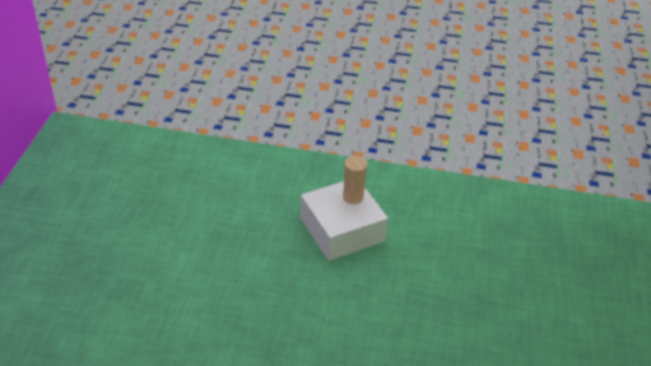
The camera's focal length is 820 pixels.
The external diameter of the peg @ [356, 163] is 30mm.
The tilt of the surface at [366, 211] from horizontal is 0 deg.
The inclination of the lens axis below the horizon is 43 deg.
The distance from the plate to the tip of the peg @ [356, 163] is 64mm.
